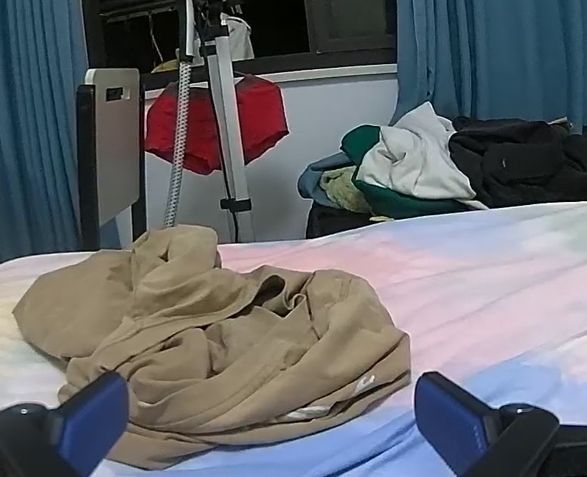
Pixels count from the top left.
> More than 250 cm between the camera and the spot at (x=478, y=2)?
No.
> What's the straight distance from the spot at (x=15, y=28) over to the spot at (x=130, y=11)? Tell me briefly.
Roughly 67 cm in a straight line.
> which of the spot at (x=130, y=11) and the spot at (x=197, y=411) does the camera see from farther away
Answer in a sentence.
I think the spot at (x=130, y=11).
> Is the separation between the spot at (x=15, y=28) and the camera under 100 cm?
No.
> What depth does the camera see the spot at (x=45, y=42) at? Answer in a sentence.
I'd estimate 167 cm.
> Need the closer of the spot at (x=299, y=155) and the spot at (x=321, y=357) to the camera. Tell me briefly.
Should be the spot at (x=321, y=357).
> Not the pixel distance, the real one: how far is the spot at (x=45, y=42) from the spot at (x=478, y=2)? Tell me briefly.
About 146 cm.
